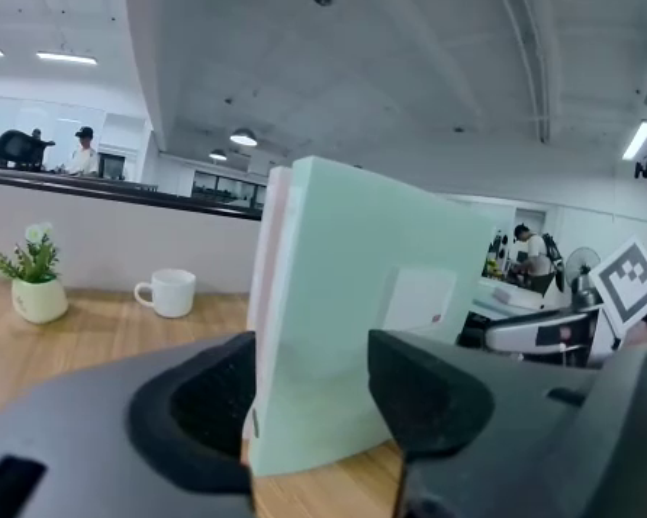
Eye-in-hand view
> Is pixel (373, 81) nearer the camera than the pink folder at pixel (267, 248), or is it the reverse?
the pink folder at pixel (267, 248)
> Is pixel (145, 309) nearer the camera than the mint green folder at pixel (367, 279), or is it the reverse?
the mint green folder at pixel (367, 279)
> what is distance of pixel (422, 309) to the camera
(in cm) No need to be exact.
20 cm
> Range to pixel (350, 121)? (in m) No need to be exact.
4.18 m
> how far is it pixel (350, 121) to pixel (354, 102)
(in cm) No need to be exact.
67 cm
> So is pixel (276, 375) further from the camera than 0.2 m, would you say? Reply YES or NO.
NO
